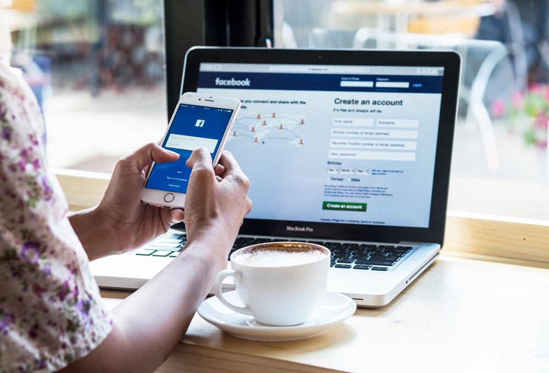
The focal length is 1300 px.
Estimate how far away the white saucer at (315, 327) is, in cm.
122.7
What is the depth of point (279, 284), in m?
1.21
